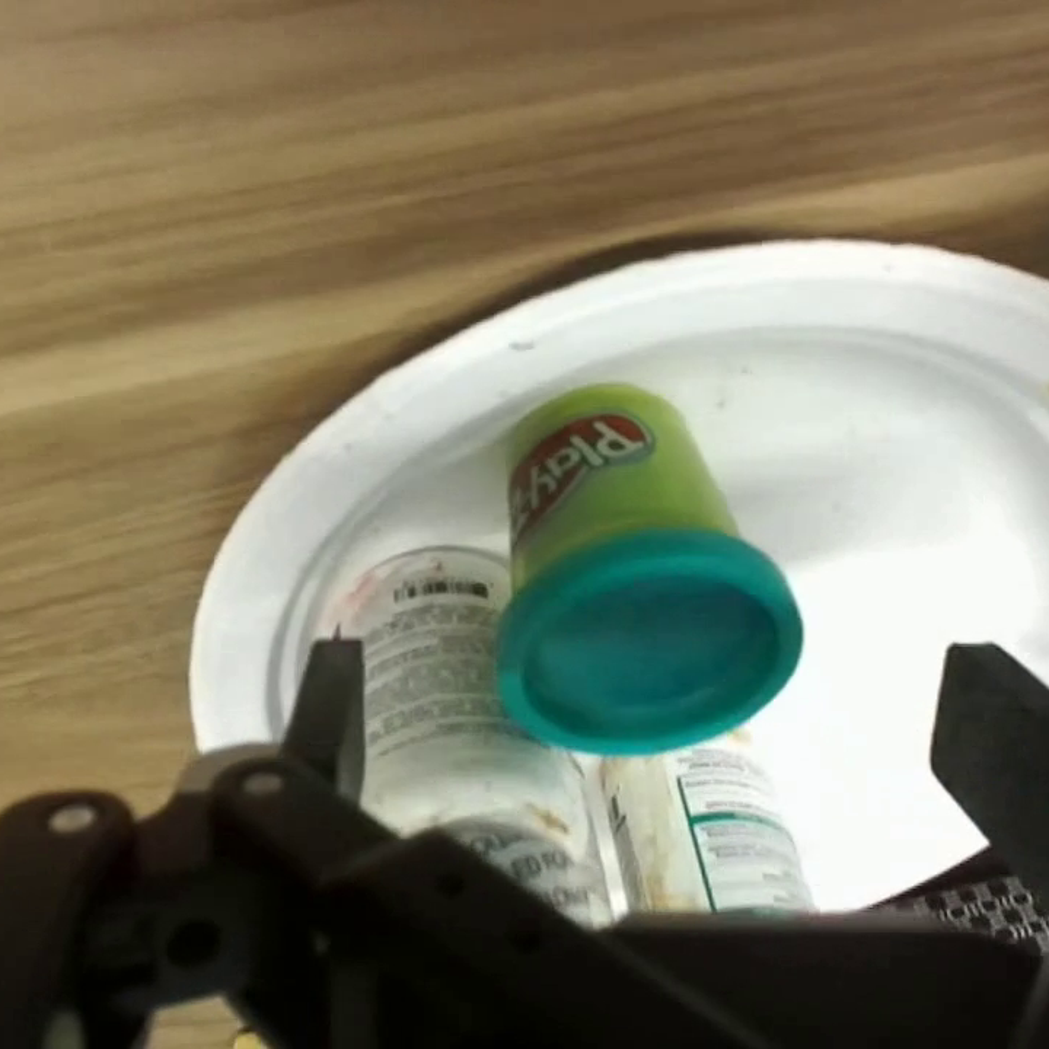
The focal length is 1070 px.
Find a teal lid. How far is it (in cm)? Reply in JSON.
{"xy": [650, 640], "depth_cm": 17.7}
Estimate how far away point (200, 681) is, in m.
0.224
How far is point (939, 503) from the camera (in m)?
0.232
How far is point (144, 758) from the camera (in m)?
0.274
